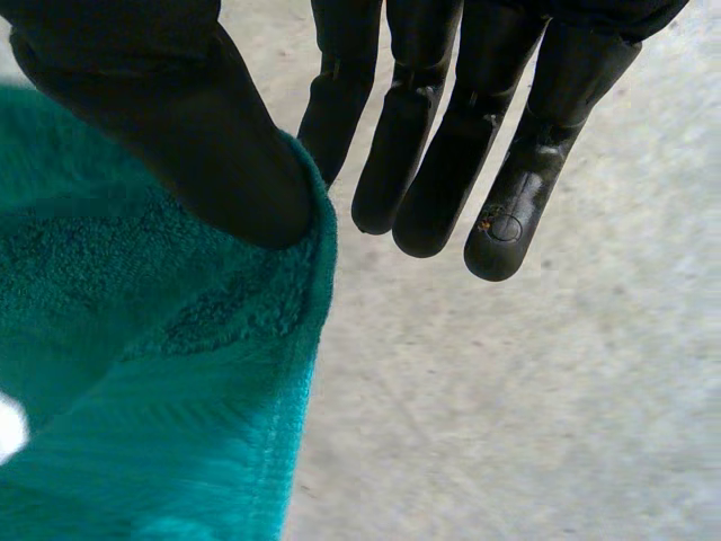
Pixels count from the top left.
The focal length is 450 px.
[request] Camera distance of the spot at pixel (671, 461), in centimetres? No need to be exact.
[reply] 61
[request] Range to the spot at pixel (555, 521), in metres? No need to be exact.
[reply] 0.62
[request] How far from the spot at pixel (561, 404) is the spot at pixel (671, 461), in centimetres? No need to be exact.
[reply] 16
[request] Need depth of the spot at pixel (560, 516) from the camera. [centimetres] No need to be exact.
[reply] 62
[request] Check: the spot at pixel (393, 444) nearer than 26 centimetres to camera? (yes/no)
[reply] no
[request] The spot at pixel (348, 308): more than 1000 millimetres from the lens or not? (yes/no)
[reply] no
